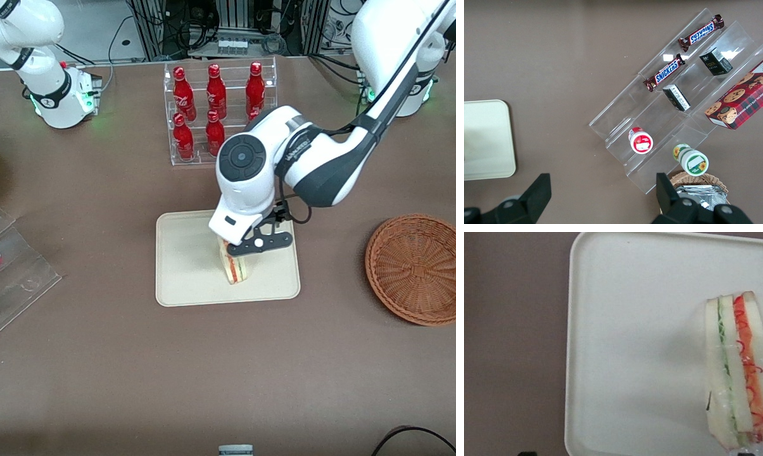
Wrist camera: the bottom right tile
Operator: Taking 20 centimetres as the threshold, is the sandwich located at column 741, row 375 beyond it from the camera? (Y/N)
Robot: Y
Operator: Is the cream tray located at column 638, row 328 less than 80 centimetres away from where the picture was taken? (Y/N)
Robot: Y
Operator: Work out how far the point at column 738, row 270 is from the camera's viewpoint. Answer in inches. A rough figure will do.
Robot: 12 inches
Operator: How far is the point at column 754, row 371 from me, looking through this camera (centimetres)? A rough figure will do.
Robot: 27 centimetres
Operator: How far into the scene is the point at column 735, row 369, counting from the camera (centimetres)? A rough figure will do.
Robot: 27 centimetres
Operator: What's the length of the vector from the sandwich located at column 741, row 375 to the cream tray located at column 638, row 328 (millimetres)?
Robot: 121 millimetres
